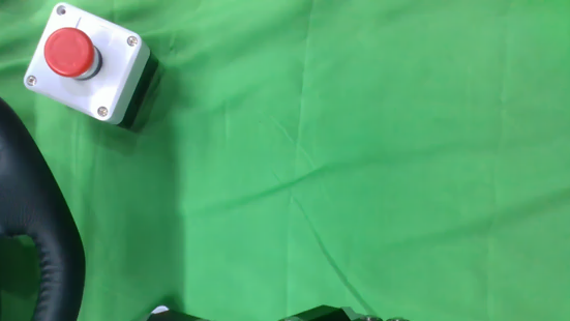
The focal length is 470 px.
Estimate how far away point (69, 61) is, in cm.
32.7
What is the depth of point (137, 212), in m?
0.424
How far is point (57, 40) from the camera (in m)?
0.327
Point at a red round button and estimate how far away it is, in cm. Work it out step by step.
Pixel: (69, 52)
Edge pixels: (45, 52), (94, 52)
Size in the image = 94 - 45 = 49 px
Actual size: about 3.4 cm
Distance = focal length * actual size / size in the image = 470 * 3.4 / 49 = 32.6 cm
